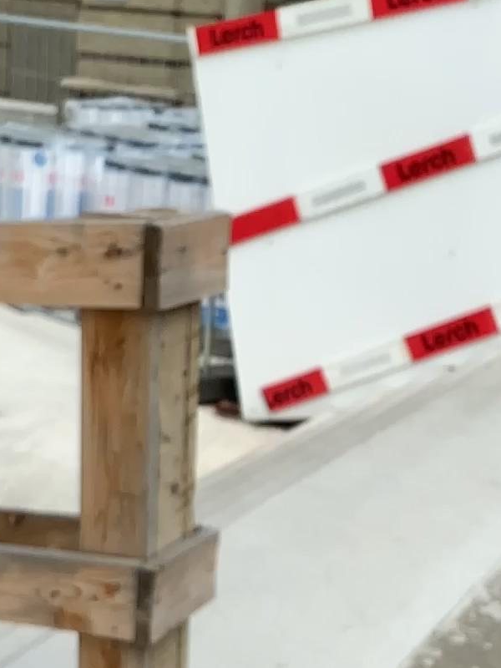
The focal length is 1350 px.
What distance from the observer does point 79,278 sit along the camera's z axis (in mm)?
1943

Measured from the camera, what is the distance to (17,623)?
2206mm

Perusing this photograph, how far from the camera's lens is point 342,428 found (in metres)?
4.60

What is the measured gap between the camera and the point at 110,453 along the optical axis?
204cm

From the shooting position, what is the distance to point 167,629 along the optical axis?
2.08m

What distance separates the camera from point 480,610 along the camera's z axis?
10.9 ft

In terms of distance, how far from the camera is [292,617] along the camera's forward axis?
318 centimetres
